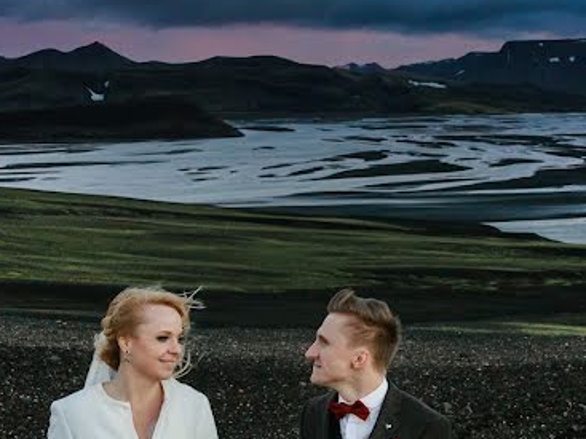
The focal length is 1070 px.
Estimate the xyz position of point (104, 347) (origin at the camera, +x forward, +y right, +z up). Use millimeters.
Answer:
(6132, -1097, -744)

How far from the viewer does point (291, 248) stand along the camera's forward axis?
4110 centimetres

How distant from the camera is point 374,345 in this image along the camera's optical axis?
5.66 m

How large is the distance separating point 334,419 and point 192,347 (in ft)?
52.6

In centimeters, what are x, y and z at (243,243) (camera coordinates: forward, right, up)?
(4153, -194, -94)

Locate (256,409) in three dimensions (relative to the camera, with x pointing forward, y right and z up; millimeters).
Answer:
(17910, -622, -3207)

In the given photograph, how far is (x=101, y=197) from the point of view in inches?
2397

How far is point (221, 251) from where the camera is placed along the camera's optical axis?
38.9m

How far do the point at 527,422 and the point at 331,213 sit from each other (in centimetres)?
4308

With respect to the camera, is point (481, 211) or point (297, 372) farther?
point (481, 211)

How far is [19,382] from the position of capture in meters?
17.6

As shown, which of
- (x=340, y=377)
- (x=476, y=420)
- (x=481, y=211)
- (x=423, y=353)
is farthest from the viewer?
(x=481, y=211)

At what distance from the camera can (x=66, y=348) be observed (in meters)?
19.2

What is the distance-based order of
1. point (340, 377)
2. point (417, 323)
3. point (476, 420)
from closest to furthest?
point (340, 377), point (476, 420), point (417, 323)

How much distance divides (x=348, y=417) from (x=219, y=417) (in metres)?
12.0

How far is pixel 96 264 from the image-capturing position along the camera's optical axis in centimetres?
3372

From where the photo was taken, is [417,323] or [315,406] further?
[417,323]

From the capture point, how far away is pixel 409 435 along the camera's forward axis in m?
5.63

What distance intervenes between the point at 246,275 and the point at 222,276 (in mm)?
915

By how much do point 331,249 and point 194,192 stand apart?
114ft

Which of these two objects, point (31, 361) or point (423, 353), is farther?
point (423, 353)

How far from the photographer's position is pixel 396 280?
3503 centimetres

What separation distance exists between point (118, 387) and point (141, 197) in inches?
2549
